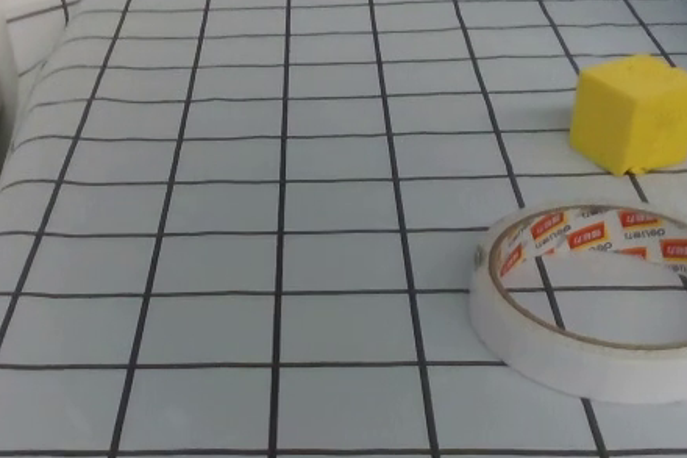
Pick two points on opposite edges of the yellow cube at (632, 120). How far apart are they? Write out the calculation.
Real size ≈ 5.6 cm
Edges: (621, 173), (647, 56)
Size in the image = √((647 - 621)² + (173 - 56)²) = 120 px
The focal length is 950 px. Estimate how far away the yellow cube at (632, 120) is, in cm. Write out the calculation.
Depth = focal length · real size / size in the image = 950 · 5.6 / 120 = 44.3 cm
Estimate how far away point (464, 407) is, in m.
0.316
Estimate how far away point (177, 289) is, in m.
0.373
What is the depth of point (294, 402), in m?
0.321
